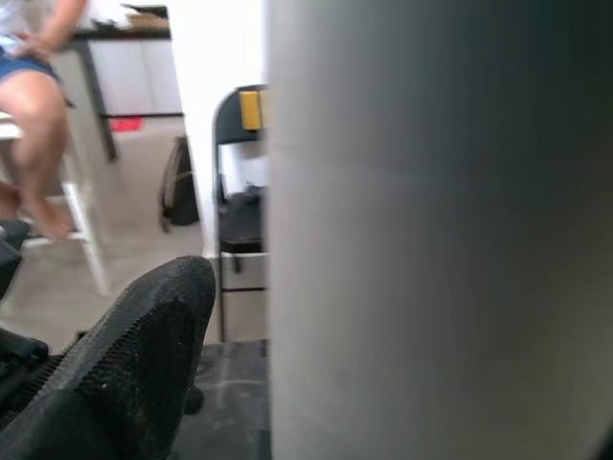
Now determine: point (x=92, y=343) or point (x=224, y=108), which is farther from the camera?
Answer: Point (x=224, y=108).
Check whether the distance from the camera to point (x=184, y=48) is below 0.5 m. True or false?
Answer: False.
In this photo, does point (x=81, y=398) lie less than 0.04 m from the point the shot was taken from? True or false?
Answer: False.
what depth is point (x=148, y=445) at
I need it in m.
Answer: 0.060 m.
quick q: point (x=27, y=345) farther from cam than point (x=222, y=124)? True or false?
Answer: False.
